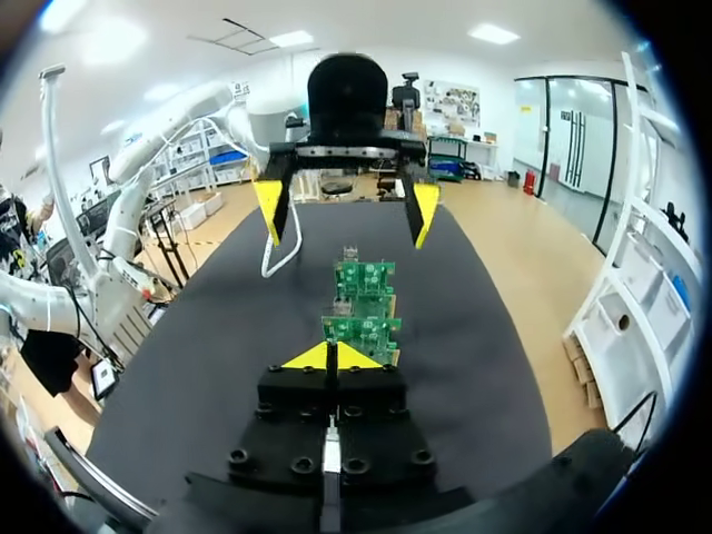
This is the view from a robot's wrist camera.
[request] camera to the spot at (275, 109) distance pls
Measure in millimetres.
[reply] approx. 283 mm
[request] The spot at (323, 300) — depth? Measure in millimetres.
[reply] approx. 411 mm
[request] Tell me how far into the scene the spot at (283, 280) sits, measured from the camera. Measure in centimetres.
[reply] approx. 46.3 cm
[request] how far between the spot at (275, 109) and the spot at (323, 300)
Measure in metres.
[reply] approx. 0.325 m
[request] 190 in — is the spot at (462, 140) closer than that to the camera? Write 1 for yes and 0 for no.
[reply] 1
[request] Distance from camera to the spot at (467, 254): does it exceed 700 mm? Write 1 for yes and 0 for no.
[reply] 0
